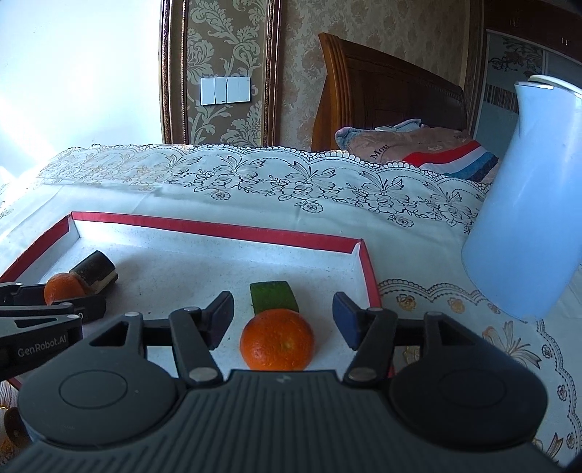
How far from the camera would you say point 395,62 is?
1157mm

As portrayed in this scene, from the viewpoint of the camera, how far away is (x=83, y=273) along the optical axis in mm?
171

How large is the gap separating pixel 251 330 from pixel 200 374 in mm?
93

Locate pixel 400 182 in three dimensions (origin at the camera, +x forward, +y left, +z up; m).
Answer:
(0.430, -0.202, 0.081)

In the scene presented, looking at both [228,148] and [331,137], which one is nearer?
[228,148]

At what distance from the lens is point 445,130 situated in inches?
53.86

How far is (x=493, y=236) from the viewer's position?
0.692ft

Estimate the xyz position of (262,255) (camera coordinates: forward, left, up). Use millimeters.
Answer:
(239, 18, -22)

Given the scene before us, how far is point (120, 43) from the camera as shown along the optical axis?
548mm

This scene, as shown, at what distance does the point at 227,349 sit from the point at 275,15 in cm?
99.3

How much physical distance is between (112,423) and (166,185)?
15.08 inches

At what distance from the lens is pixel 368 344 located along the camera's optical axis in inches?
2.71

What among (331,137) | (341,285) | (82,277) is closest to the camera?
(82,277)

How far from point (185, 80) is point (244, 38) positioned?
244 mm

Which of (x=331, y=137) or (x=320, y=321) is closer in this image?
(x=320, y=321)

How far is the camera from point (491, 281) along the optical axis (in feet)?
0.695

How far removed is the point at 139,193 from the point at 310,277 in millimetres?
278

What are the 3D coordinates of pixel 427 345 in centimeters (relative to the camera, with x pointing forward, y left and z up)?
(6.5, -4.2, -3.3)

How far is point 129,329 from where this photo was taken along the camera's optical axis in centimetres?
7.3

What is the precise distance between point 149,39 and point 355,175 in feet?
2.299

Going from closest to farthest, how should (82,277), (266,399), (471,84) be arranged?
(266,399) → (82,277) → (471,84)

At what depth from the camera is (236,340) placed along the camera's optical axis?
0.175 m
